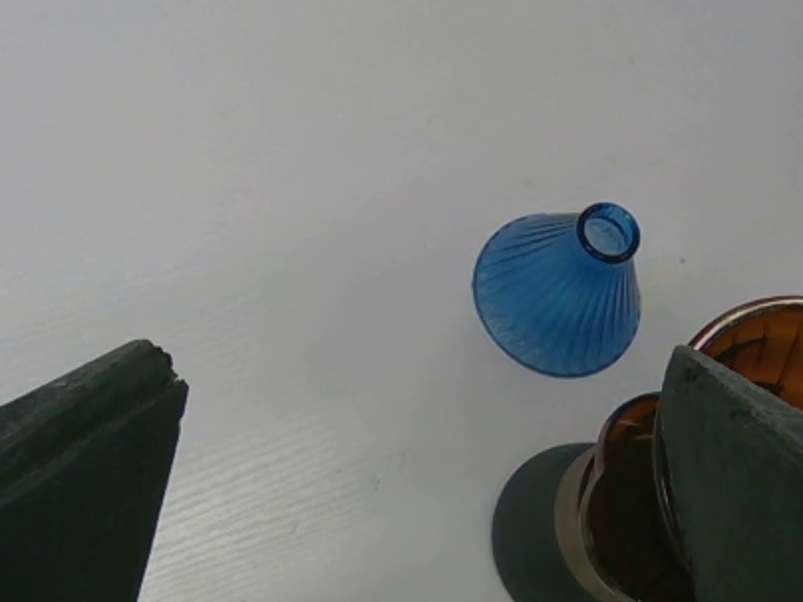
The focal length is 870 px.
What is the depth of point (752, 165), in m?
0.534
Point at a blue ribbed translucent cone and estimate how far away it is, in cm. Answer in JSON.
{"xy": [557, 293], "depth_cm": 42.7}
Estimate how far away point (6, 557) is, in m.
0.093
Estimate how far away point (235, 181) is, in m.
0.463
